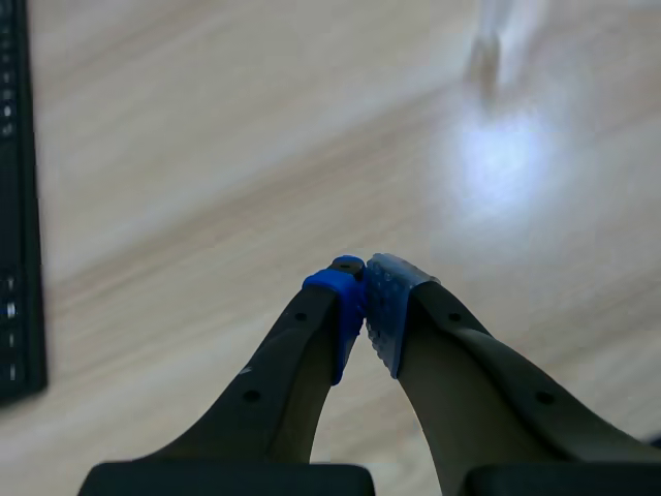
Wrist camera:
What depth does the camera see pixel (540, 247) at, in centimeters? 20.5 cm
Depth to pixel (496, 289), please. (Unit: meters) 0.204 m
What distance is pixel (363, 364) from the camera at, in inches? 8.1 in
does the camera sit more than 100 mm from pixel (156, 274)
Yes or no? yes
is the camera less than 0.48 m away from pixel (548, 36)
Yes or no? yes
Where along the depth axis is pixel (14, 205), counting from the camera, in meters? 0.287 m
